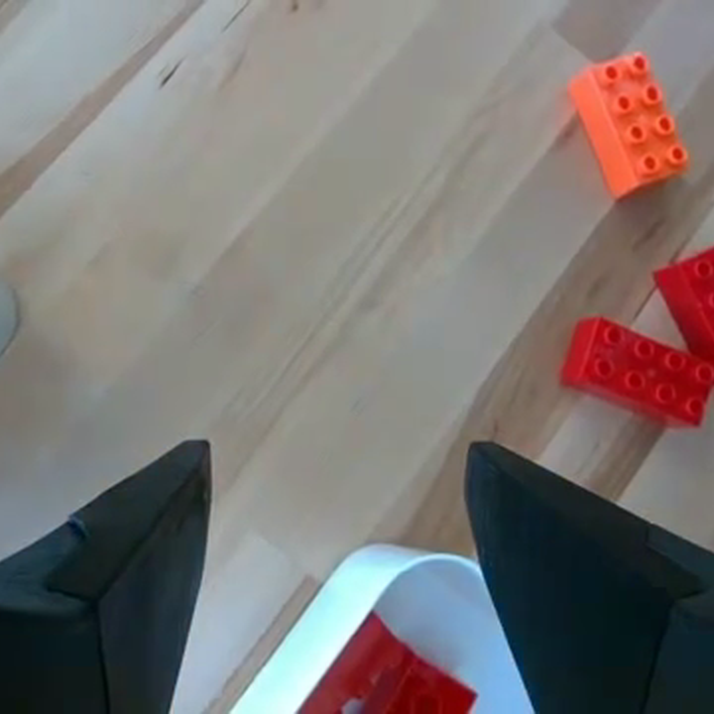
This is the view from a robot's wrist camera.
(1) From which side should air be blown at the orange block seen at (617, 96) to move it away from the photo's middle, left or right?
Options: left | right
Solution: left
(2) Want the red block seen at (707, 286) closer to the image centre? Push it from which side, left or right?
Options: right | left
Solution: right
